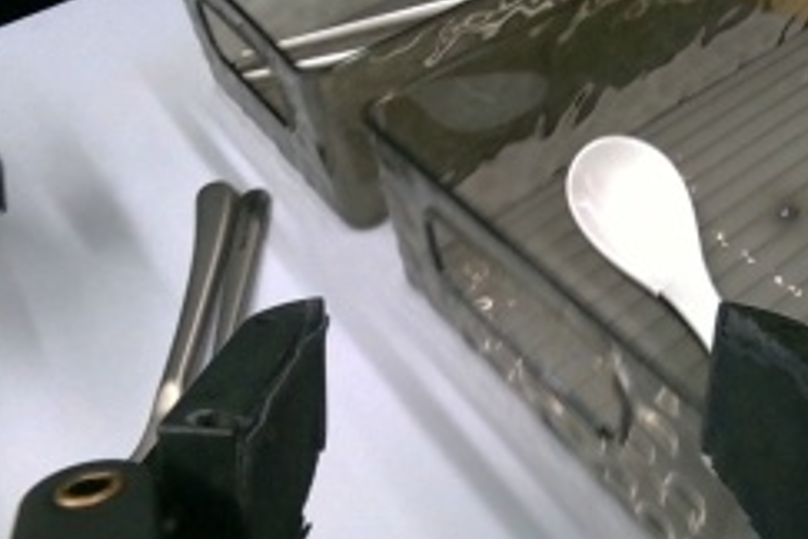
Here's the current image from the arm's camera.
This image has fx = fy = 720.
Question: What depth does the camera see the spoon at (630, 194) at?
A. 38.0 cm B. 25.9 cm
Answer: B

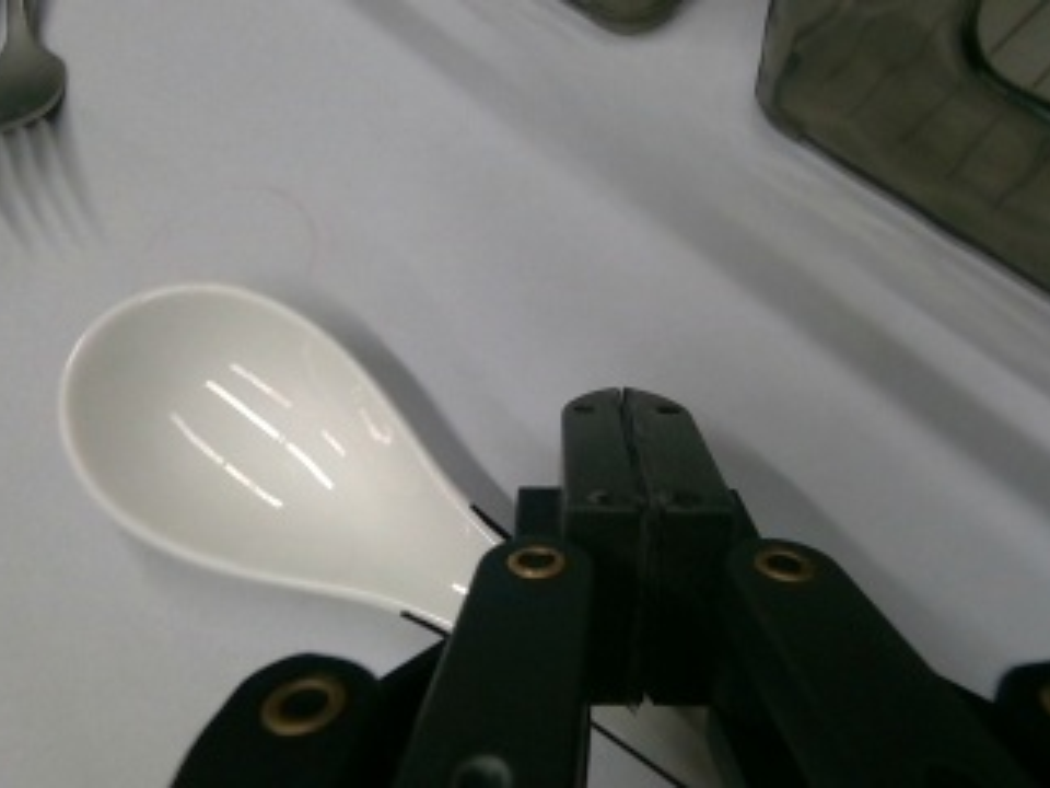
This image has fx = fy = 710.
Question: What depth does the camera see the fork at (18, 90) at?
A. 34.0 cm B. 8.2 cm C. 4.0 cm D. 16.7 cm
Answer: D

